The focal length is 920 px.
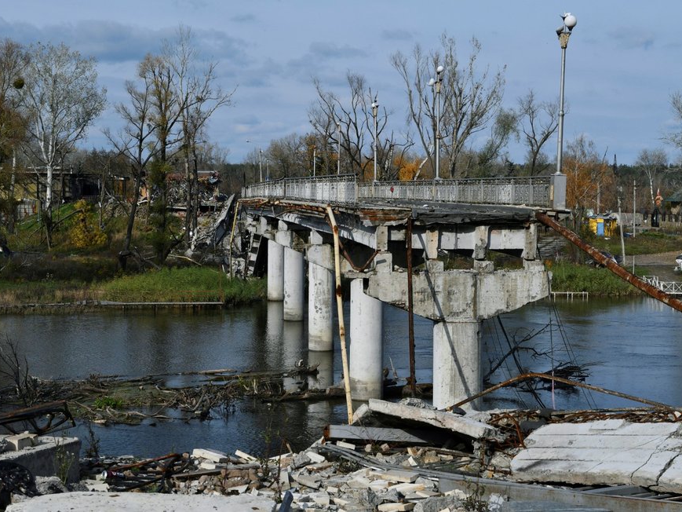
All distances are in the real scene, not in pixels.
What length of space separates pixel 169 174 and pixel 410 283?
2546 inches

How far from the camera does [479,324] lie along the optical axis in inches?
700

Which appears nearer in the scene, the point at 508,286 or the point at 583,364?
the point at 508,286

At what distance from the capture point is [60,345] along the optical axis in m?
33.4

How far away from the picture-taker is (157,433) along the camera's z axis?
20.3 metres

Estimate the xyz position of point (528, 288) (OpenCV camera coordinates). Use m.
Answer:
(3.54, 0.61, 17.38)

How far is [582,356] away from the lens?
31084 millimetres

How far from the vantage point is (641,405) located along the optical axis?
78.1ft

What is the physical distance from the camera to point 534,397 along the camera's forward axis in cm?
2450

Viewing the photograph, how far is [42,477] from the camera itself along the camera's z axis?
10.3 meters

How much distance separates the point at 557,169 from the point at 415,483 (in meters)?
11.4

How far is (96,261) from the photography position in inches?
2127

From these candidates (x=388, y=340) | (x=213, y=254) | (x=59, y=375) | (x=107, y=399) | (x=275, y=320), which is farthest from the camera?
(x=213, y=254)

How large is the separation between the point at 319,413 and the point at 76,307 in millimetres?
23901

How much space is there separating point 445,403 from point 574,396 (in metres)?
8.53

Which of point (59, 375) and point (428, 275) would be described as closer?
point (428, 275)

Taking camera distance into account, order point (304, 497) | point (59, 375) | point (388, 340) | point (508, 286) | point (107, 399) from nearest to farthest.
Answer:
point (304, 497) → point (508, 286) → point (107, 399) → point (59, 375) → point (388, 340)

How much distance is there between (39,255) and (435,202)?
1383 inches

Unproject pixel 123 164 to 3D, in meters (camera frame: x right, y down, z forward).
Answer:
(-18.22, -7.66, 77.07)

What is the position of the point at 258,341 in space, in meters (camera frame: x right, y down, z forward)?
(-3.17, 3.28, 35.45)

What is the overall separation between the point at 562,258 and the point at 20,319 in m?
33.8

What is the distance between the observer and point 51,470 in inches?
424

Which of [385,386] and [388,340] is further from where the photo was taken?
[388,340]
